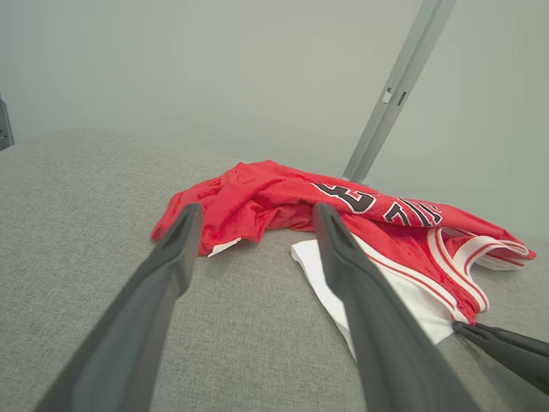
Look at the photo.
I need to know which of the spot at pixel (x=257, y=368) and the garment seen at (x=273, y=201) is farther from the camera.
garment seen at (x=273, y=201)
